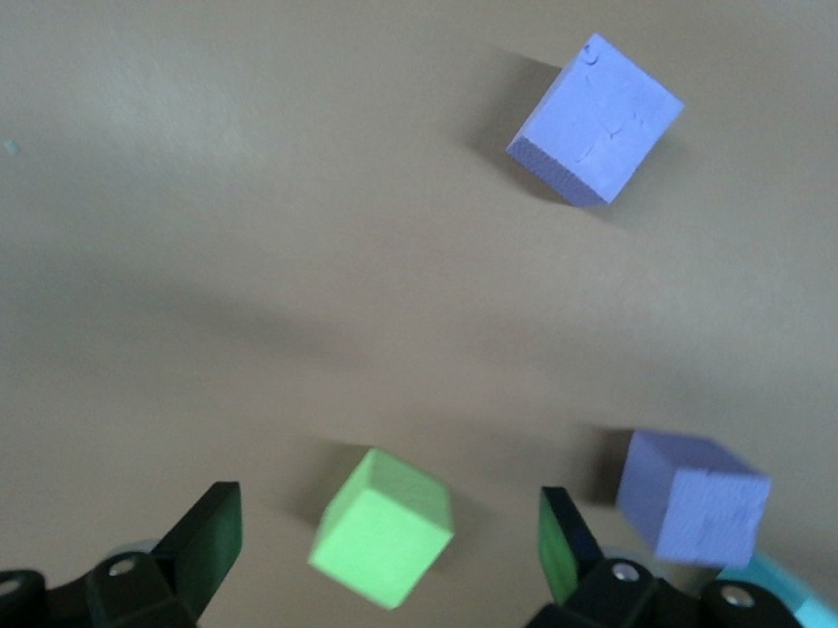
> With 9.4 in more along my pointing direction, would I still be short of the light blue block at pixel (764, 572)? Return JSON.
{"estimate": false}
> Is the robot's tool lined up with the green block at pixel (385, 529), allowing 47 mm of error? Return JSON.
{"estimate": false}
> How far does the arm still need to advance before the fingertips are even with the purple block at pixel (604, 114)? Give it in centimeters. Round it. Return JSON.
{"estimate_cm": 11}
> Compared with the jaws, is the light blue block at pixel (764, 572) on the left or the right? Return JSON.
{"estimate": "right"}
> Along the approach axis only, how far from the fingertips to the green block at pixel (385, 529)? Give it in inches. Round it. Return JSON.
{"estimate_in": 5}
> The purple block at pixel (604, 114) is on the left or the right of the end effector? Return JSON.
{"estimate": "right"}
